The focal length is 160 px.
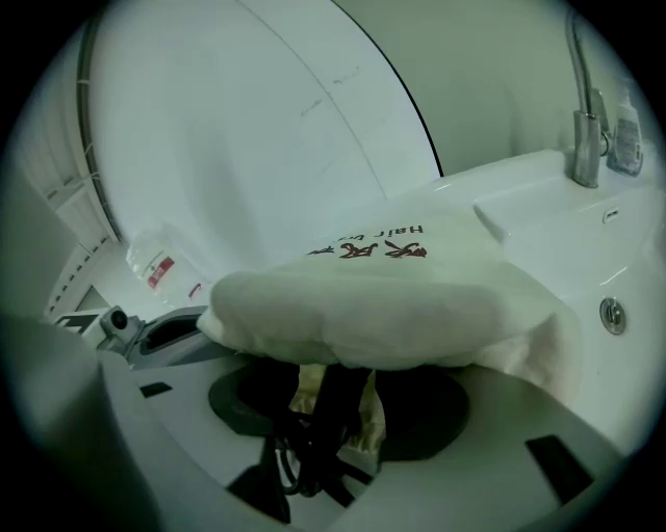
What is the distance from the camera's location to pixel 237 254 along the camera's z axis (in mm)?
509

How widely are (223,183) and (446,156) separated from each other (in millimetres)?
533

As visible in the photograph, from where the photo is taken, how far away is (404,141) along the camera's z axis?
182mm

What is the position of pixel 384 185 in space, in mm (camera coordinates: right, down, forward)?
(83, -132, 236)

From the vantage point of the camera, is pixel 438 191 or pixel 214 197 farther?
pixel 214 197

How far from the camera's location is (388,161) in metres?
0.209

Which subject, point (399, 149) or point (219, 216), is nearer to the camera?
point (399, 149)

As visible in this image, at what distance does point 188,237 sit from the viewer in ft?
1.795

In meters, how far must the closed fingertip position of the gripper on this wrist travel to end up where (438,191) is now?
0.253

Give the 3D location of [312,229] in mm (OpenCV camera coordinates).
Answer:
(-48, -81, 344)

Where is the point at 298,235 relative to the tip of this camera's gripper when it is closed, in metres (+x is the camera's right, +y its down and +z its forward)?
(-0.080, -0.126, 0.265)

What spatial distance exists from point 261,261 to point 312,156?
1.221 feet

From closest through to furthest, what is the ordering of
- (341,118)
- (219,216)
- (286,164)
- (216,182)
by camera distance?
(341,118) → (286,164) → (216,182) → (219,216)

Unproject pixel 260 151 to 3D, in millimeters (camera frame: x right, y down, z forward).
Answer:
(-140, -218, 245)

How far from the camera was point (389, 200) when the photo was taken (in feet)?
0.821

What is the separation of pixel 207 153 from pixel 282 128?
22.1 cm

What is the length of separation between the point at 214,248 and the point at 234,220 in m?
0.247

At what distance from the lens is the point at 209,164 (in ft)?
0.935

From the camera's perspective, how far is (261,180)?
0.290 metres

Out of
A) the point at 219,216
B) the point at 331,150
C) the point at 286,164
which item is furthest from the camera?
the point at 219,216

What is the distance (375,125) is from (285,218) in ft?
0.843

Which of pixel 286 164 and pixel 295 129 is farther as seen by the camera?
pixel 286 164

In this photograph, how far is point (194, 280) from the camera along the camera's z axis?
2.378ft

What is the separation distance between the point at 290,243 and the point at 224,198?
22.2 centimetres

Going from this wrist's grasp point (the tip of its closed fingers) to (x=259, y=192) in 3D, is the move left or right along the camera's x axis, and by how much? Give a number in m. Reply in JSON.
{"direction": "left", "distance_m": 0.159}

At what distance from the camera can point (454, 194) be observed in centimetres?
18.8
